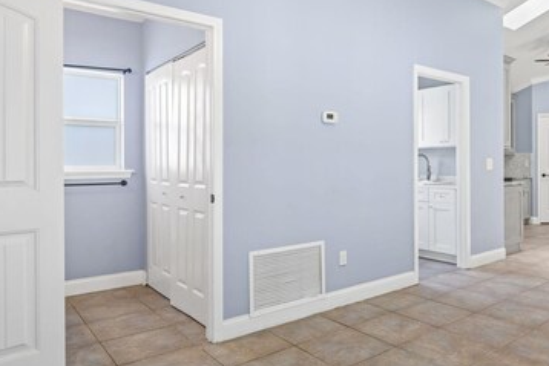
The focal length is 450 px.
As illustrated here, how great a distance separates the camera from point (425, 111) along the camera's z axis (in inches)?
208

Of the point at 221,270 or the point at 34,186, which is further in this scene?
the point at 221,270

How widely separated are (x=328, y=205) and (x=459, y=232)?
6.48ft

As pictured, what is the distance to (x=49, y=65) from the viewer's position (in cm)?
253

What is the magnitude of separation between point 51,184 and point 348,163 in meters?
2.10

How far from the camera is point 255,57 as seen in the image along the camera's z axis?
3.23 metres

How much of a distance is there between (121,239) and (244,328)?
2012 millimetres

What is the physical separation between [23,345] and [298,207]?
1786 millimetres

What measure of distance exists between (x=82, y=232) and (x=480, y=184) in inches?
162

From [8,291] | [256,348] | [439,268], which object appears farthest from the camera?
[439,268]

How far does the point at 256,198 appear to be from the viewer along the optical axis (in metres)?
3.28

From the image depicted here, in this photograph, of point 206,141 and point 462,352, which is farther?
point 206,141

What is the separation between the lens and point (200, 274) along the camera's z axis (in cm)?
357

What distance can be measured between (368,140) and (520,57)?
5252mm

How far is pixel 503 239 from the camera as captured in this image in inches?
204

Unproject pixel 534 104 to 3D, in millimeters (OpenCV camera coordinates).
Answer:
(5346, -1609, 8326)

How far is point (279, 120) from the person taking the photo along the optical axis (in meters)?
3.34

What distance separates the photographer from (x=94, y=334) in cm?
346

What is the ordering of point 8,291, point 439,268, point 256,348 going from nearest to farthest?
point 8,291 → point 256,348 → point 439,268

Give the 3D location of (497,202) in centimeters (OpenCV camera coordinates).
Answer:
(270, 25, 503)

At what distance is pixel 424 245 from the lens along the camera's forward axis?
17.1ft

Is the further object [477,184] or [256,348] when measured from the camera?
[477,184]

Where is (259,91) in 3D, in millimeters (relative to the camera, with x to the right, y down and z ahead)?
(-84, -665, 3255)
